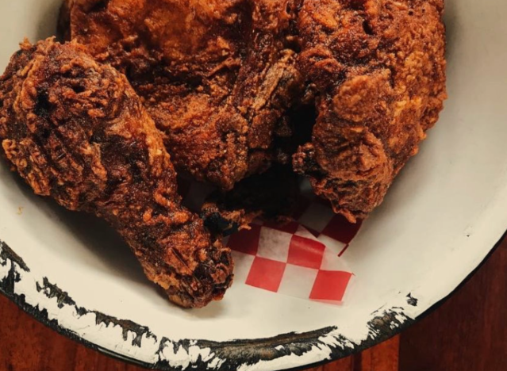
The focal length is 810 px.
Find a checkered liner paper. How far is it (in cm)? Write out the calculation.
Pixel: (291, 250)
Endpoints: (185, 203), (353, 274)
Span in pixels = √((353 - 185)² + (274 - 203)²) = 182 px
Real span ≈ 7.8 cm
Depth = focal length · real span / span in pixels = 810 · 7.8 / 182 = 34.7 cm
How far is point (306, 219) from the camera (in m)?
0.36
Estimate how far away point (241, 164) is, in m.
0.31
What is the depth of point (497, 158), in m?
0.31
